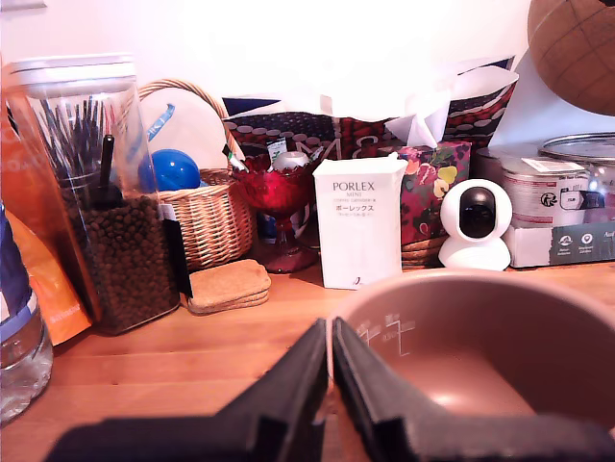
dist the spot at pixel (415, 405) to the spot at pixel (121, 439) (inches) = 2.0
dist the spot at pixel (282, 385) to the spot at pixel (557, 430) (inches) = 2.0
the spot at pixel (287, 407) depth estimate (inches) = 3.2
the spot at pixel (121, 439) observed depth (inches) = 2.2
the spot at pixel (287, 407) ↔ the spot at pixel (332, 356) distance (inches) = 1.3
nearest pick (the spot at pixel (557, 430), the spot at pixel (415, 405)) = spot at pixel (557, 430)
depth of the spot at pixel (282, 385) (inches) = 3.6
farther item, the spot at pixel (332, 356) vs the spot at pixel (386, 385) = spot at pixel (332, 356)
